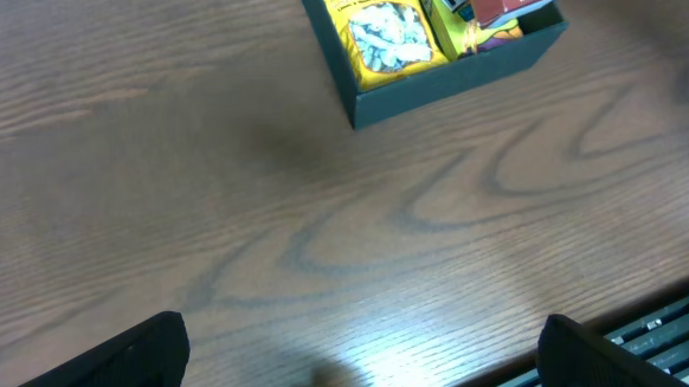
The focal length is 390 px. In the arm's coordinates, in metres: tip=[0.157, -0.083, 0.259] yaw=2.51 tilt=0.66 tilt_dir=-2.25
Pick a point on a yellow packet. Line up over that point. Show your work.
Yellow packet: pixel (381, 24)
Going straight down, the gripper lands at: (347, 292)
Offset right in the image ≈ 0.029 m
Offset up in the image ≈ 0.253 m
Image right, in the arm's axes = (cos(yaw), sin(yaw)) = (cos(2.51), sin(2.51)) = (-0.807, 0.590)
Image up, in the arm's axes = (-sin(yaw), cos(yaw)) = (-0.590, -0.807)
Move = offset right * image right + offset up * image up = 0.029 * (-0.807, 0.590) + 0.253 * (-0.590, -0.807) = (-0.173, -0.187) m
Target = tip + move = (0.157, -0.083) + (-0.173, -0.187) = (-0.016, -0.270) m
Length of the move = sqrt((-0.173)^2 + (-0.187)^2) = 0.255 m
Already lined up (within 0.02 m)? 0.255 >= 0.02, so no
